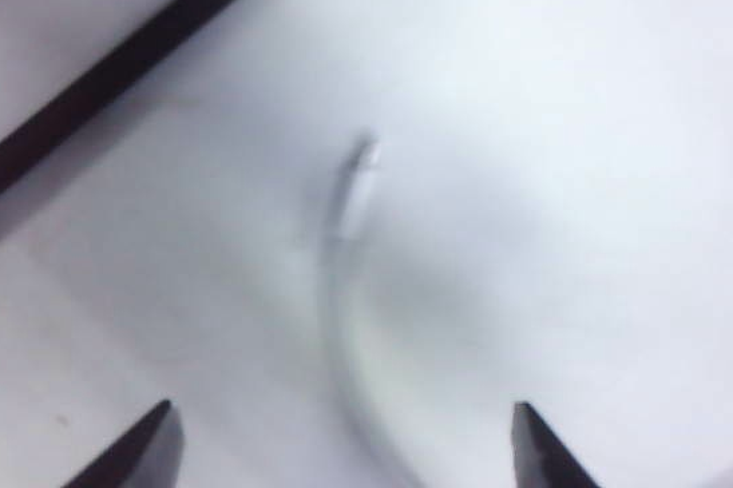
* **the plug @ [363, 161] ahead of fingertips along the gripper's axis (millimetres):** 76
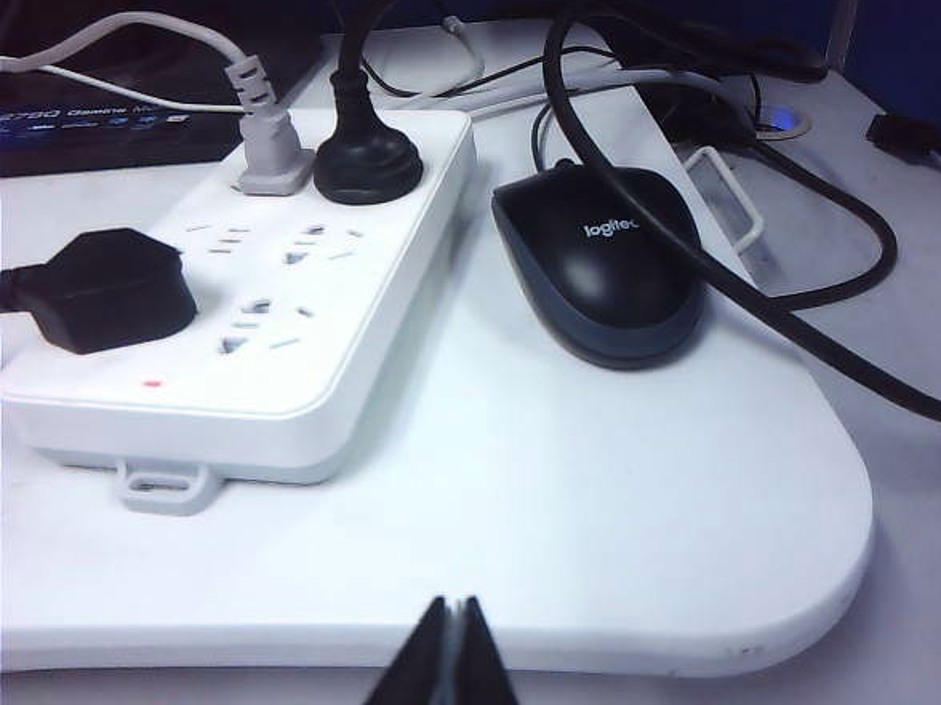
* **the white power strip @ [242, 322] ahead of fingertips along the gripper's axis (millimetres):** 102
